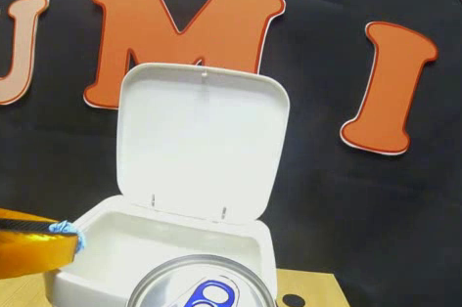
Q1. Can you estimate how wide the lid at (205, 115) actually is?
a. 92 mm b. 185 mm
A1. b. 185 mm

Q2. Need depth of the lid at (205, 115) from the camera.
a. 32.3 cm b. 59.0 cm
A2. a. 32.3 cm

